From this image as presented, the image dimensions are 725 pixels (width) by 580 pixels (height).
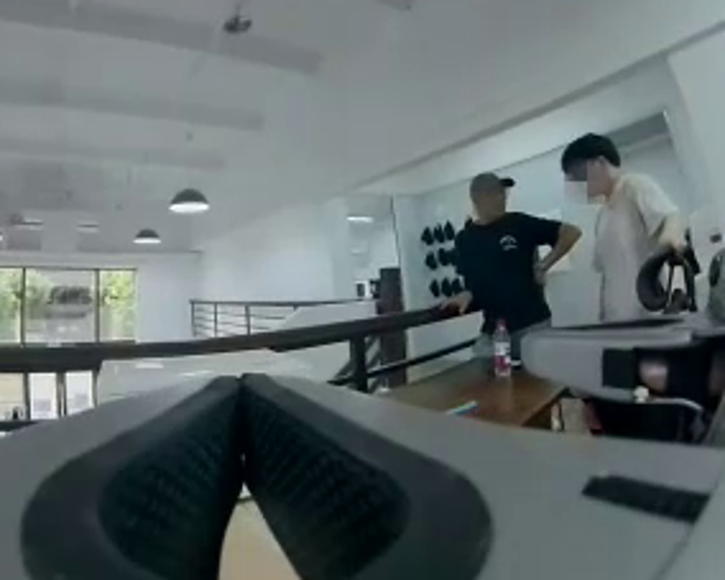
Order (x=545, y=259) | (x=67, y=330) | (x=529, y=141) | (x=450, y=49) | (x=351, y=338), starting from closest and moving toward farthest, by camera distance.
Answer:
(x=351, y=338) < (x=545, y=259) < (x=450, y=49) < (x=529, y=141) < (x=67, y=330)

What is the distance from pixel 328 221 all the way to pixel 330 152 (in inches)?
33.84

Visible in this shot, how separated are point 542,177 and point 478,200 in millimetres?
2540

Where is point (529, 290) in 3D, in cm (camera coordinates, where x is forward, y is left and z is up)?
(208.1, -86.0, -2.4)

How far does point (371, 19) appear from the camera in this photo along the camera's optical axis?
3.20 meters

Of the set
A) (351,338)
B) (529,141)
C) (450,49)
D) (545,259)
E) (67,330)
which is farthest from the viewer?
(67,330)

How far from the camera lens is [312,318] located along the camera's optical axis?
3330mm

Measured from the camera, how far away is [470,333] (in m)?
4.85

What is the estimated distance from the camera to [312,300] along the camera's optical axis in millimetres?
4934

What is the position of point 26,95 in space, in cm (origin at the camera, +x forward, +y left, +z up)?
(279.2, 365.3, 201.4)

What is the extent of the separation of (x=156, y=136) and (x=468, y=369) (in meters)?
4.79

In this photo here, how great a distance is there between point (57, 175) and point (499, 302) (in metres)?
6.15

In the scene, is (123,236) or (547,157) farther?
(123,236)

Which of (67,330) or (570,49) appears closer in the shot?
(570,49)

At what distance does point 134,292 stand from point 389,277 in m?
4.66

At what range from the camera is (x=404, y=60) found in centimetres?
306.5

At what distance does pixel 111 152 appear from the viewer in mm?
4443

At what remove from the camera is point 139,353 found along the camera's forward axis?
3.610 ft

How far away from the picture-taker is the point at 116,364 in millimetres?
795

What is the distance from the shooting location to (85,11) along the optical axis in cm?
211.7

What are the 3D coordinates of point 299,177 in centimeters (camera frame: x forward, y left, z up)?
(443.1, 70.3, 131.6)

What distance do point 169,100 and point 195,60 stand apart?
95.7 centimetres

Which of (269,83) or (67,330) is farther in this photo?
(67,330)
